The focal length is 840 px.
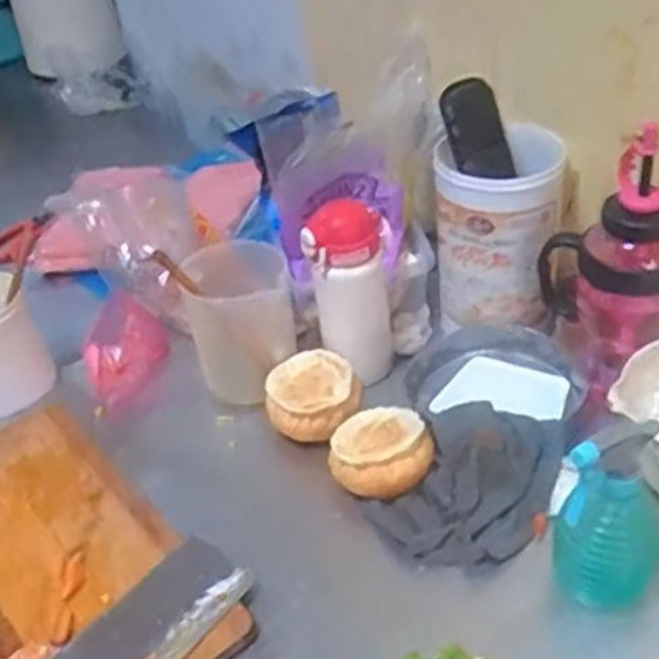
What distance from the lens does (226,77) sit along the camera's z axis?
1313mm

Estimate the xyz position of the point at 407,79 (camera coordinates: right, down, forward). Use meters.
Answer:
(0.087, -0.274, 0.931)

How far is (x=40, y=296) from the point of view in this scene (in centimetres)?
112.4

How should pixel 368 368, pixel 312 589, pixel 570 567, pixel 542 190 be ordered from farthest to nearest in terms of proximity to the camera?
pixel 368 368 → pixel 542 190 → pixel 312 589 → pixel 570 567

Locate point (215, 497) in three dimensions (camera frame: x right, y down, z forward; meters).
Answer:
(-0.108, 0.159, 0.793)

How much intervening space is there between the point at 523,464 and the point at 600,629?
154 millimetres

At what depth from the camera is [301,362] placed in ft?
2.799

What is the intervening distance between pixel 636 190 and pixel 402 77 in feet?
1.057

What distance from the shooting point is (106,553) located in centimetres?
72.6

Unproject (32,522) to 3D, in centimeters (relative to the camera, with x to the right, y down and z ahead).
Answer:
(-27.2, 17.7, 77.4)

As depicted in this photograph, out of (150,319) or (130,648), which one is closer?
(130,648)

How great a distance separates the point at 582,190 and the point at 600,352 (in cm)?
16.6

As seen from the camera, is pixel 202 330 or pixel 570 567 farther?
pixel 202 330

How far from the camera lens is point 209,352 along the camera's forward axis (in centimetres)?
84.2

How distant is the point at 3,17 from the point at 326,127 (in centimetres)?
115.2

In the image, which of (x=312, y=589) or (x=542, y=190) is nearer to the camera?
(x=312, y=589)

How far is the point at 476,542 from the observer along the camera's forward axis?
0.695 metres

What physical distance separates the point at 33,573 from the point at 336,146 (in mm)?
522

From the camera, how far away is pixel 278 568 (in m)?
0.720

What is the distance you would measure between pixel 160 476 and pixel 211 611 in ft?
0.590

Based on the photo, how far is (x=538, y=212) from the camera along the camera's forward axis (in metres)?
0.811

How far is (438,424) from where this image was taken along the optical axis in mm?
775

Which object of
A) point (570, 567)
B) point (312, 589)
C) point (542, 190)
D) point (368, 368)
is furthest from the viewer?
point (368, 368)
